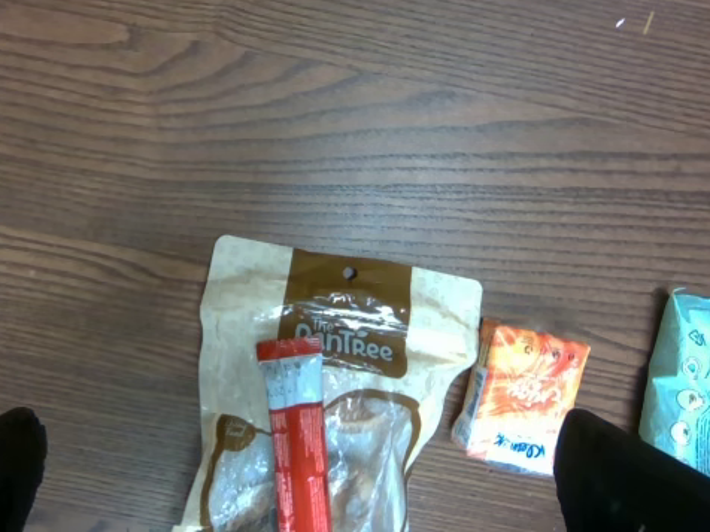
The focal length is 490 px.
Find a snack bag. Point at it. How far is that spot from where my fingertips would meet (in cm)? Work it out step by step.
Where the fingertips would meet: at (288, 437), depth ≈ 9.5 cm
Snack bag: at (528, 368), depth ≈ 25.6 cm
Ahead = object depth - fingertip depth = 25.6 - 9.5 = 16.1 cm
Right of the fingertips ≈ 12.6 cm
Down from the fingertips ≈ 2.1 cm
Distance = √(ahead² + right² + down²) = √(16.1² + 12.6² + 2.1²) = 20.6 cm
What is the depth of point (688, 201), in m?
0.278
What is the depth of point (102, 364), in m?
0.278
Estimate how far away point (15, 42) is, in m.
0.265
